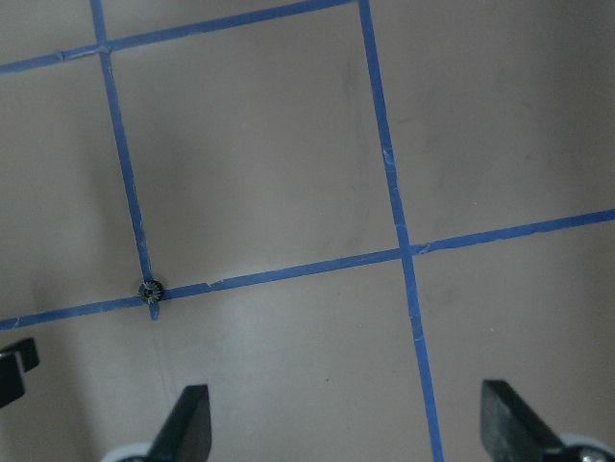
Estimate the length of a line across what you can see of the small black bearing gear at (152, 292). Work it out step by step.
True size ≈ 2.3 cm
Opposite edges: (138, 292), (163, 292)
Size in the image = 163 − 138 = 25 px
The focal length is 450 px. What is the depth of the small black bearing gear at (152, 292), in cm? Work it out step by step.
Distance from the camera = focal length × true size / size in the image = 450 × 2.3 / 25 = 41.4 cm
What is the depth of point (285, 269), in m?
0.424
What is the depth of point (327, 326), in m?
0.427
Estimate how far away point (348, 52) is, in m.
0.406
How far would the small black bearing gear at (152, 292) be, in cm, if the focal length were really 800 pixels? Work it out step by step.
Distance from the camera = focal length × true size / size in the image = 800 × 2.3 / 25 = 73.6 cm
